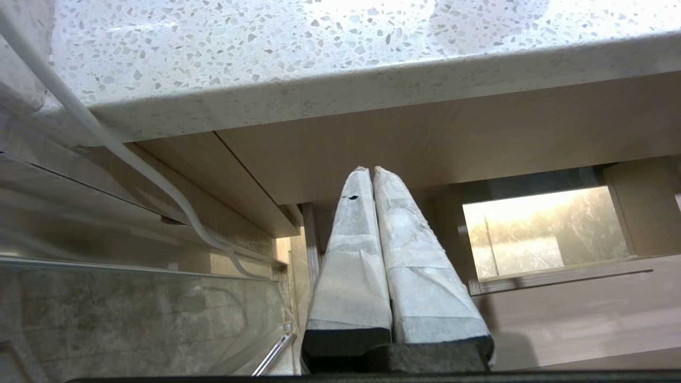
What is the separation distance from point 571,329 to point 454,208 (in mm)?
373

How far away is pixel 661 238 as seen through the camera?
62.0 centimetres

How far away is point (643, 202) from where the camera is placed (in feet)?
2.110

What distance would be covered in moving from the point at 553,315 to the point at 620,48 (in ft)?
2.147

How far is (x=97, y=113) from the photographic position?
0.189 m

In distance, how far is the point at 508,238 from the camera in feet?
3.155

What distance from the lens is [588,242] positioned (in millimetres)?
761

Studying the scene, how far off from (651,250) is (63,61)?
898 mm

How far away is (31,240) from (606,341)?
36.18 inches

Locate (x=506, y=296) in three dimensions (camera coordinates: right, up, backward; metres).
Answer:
(0.348, -0.205, -0.695)

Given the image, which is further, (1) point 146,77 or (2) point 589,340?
(2) point 589,340

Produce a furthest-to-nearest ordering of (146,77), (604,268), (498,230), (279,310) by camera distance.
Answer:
(498,230) > (279,310) > (604,268) > (146,77)

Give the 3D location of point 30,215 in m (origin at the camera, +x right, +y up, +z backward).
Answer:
(-0.184, -0.012, -0.206)

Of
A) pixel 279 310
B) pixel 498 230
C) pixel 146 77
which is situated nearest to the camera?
pixel 146 77

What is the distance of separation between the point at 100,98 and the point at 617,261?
2.860ft

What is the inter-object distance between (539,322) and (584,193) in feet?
1.040

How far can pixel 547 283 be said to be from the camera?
2.273ft

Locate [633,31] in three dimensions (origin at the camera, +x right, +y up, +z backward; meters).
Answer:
(0.175, 0.097, -0.199)

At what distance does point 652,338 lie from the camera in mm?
693

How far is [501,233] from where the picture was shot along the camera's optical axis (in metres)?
0.964

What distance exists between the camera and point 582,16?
0.203 m

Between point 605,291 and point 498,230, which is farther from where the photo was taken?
point 498,230

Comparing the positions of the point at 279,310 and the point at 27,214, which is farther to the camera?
the point at 279,310
